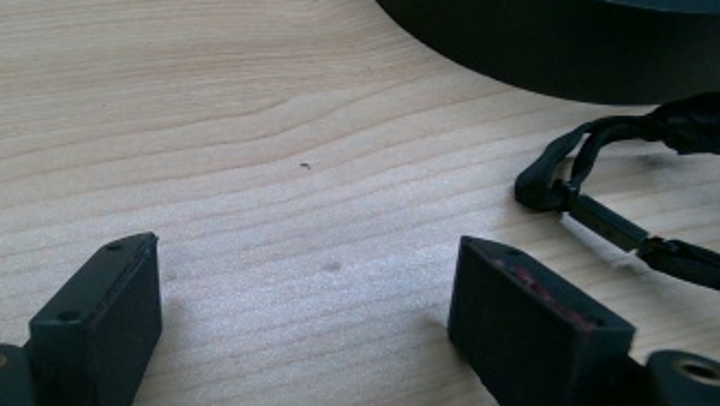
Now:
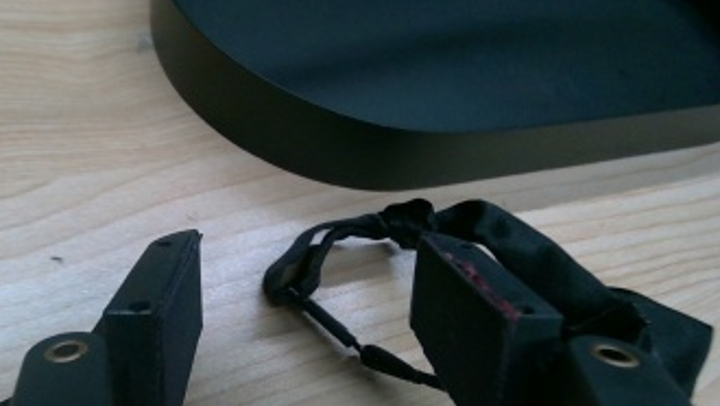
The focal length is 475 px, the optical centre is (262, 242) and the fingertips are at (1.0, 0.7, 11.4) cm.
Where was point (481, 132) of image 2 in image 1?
out of view
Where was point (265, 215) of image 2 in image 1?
[504, 128]
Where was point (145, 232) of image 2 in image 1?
[384, 143]
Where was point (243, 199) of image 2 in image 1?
[477, 114]
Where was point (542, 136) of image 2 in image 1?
out of view
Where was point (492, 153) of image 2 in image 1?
out of view
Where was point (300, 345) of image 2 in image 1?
[562, 253]
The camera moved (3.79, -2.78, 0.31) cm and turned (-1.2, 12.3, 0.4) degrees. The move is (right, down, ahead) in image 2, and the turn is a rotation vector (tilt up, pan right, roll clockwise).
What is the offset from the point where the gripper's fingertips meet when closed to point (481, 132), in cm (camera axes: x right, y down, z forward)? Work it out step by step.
Same point in image 1: out of view, so can't triangulate
Depth by eye ~ 13.6 cm
Right of the camera = (x - centre x) * depth / focal length = (481 - 262) * 13.6 / 475 = 6.3 cm
Down from the camera = (y - centre y) * depth / focal length = (132 - 242) * 13.6 / 475 = -3.1 cm
From the fingertips = (right, down, depth) - fingertips = (6.3, -3.1, 13.6) - (1.0, 0.7, 11.4) = (5.3, -3.8, 2.2) cm
If I closed now, would that point be between the fingertips? no
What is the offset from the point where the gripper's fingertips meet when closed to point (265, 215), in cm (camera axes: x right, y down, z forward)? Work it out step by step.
Same point in image 1: (504, 128)
Lens distortion: small
With the camera's turn undone = (504, 128) rotated by (1.2, -12.3, -0.4) degrees = (387, 126)
Disparity in x = 387 - 265 = 122 px
Pixels from centre = 387 - 262 = 125 px
Depth = (focal length * move right - pixels from centre * move ahead) / disparity = (475 * 3.79 - 125 * 0.31) / 122 = (1800.25 - 38.75) / 122 = 1761.5 / 122 = 14.4 cm
Right of the camera = (x - centre x) * depth / focal length = (265 - 262) * 14.4 / 475 = 0.1 cm
Down from the camera = (y - centre y) * depth / focal length = (215 - 242) * 14.4 / 475 = -0.8 cm
From the fingertips = (right, down, depth) - fingertips = (0.1, -0.8, 14.4) - (1.0, 0.7, 11.4) = (-0.9, -1.5, 3.0) cm
If I closed now, would that point be between the fingertips? no
